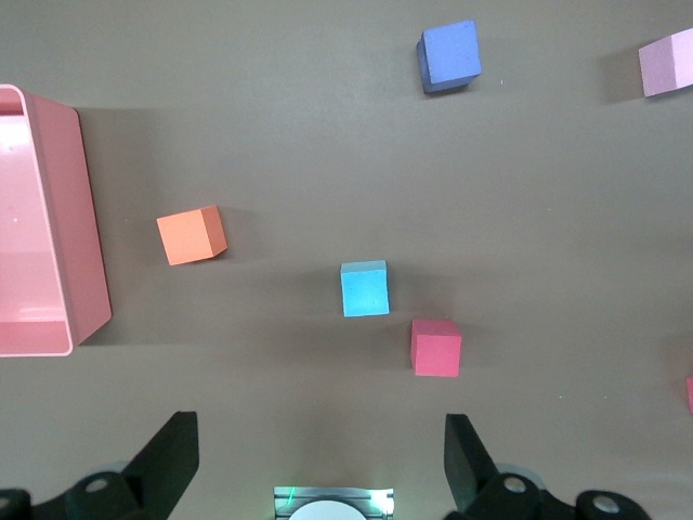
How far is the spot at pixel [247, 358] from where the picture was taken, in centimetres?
About 63.0 centimetres from the camera.
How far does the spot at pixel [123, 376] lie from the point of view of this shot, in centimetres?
It's about 64.3 centimetres away.
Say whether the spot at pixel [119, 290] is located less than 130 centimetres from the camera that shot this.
Yes.
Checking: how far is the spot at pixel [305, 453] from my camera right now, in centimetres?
Depth: 66.4 centimetres.
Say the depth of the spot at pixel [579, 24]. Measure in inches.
Close to 20.4 inches.
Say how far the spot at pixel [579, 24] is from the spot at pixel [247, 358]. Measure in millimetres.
About 632 millimetres apart.
